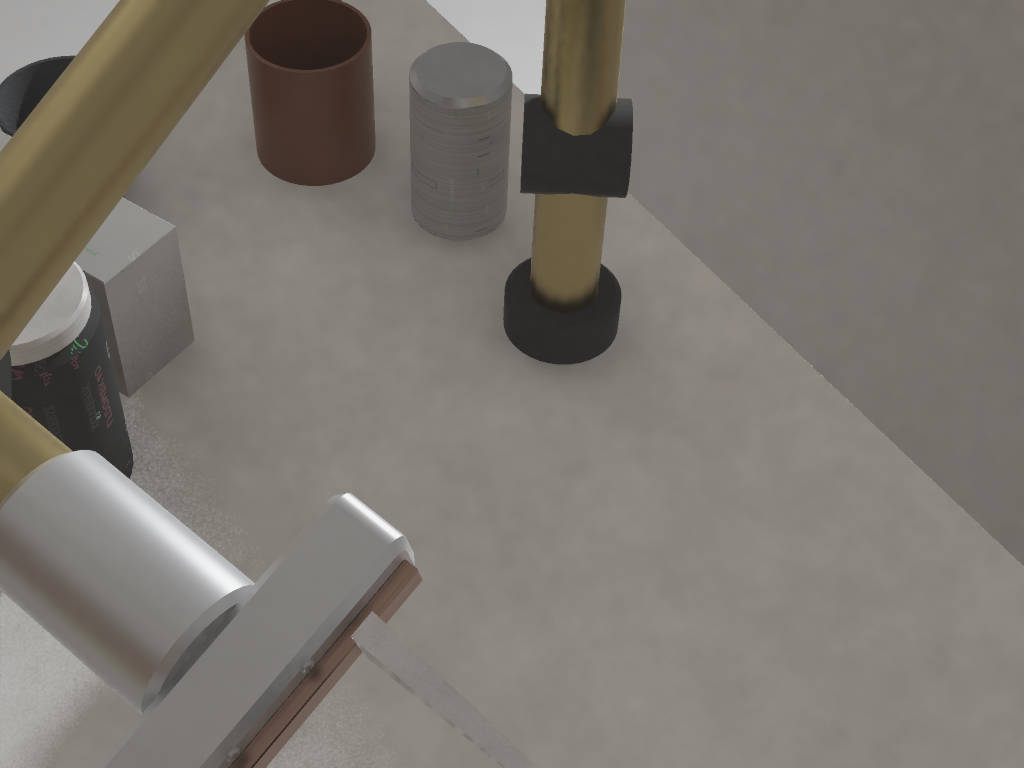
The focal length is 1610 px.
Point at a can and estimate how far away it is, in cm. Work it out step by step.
Position in the image: (459, 140)
Endpoints: (461, 42), (461, 240)
Size in pixels = 240 − 42 = 198 px
Actual size ≈ 13.3 cm
Depth = focal length × actual size / size in pixels = 1610 × 13.3 / 198 = 108.1 cm
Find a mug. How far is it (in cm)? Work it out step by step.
Position in the image: (317, 104)
Endpoints: (251, 94), (373, 90)
Size in pixels = √((373 − 251)² + (94 − 90)²) = 122 px
Actual size ≈ 8.2 cm
Depth = focal length × actual size / size in pixels = 1610 × 8.2 / 122 = 108.2 cm
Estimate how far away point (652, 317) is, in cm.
105.3
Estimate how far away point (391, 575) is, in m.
0.508
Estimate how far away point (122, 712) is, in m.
0.849
